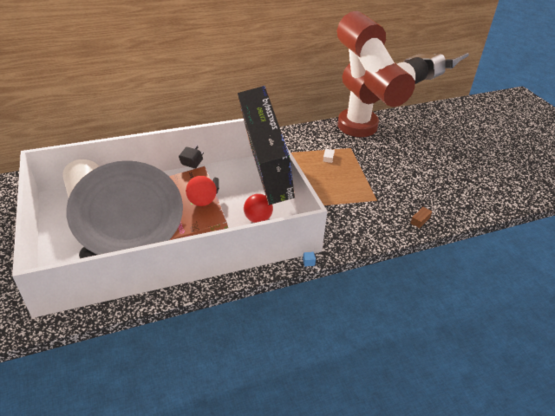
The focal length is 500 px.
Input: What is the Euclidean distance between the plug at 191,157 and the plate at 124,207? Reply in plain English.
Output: As the crow flies, the plug at 191,157 to the plate at 124,207 is 7.9 in.
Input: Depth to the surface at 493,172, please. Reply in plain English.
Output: The estimated depth of the surface at 493,172 from the camera is 53.7 in.
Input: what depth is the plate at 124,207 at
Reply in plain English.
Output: Looking through the camera, the plate at 124,207 is about 41.9 in away.
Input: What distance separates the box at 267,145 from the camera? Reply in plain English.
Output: Relative to the camera, the box at 267,145 sits at a depth of 40.2 in.
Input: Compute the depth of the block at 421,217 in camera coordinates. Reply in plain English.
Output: The distance from the camera to the block at 421,217 is 46.5 in.
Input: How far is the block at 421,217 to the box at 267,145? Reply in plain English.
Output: The block at 421,217 and the box at 267,145 are 16.6 in apart.
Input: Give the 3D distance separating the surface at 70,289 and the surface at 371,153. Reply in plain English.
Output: The vector from the surface at 70,289 to the surface at 371,153 has a length of 34.0 in.
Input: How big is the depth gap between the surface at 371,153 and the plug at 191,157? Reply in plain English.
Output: The range offset of the surface at 371,153 beyond the plug at 191,157 is 9.5 in.
